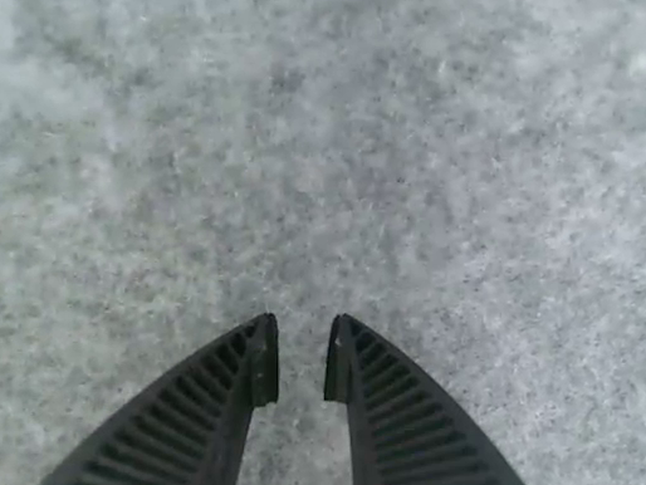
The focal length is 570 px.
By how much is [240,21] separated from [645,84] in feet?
0.350

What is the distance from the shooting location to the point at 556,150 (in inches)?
5.87

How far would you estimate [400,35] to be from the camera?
0.144 metres

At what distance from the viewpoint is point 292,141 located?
0.142 metres

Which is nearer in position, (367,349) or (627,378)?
(367,349)

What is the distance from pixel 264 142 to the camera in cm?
14.1

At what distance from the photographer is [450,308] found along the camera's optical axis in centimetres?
14.7

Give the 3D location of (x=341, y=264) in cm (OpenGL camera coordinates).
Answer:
(0.5, -0.6, -14.4)

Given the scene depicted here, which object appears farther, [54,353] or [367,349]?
[54,353]

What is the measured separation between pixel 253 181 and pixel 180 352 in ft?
0.151

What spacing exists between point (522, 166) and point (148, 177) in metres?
0.095

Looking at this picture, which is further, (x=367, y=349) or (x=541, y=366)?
(x=541, y=366)

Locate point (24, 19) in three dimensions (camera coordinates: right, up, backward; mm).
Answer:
(-71, 53, -135)

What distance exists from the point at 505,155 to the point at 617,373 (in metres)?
0.065

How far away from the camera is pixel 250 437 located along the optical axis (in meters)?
0.142

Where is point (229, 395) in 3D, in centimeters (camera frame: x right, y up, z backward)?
(-1.7, -2.8, -10.3)

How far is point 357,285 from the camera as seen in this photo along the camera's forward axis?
0.144 meters

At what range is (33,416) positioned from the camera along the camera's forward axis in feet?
0.449

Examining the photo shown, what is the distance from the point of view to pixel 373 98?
144mm

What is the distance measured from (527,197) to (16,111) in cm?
12.9

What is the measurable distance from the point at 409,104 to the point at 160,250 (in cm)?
7.3
